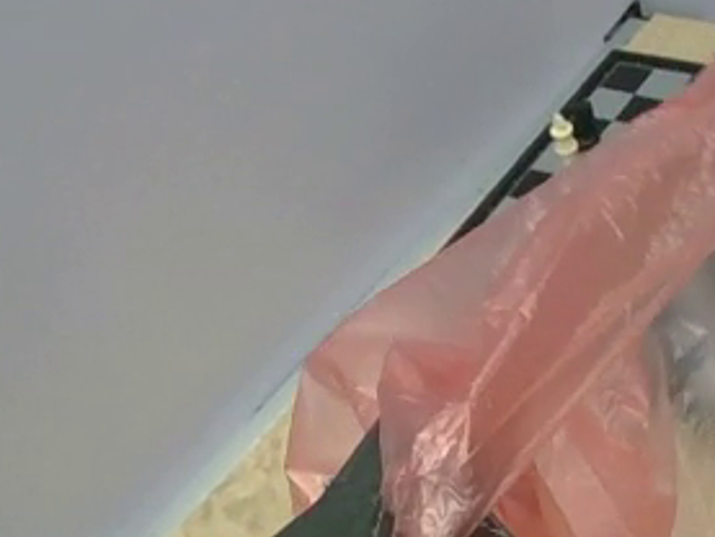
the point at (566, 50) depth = 36.0 in.
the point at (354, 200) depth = 31.0 in.
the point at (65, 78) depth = 23.7 in.
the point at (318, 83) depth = 28.7 in.
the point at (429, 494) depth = 4.4 in.
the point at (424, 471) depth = 4.6 in.
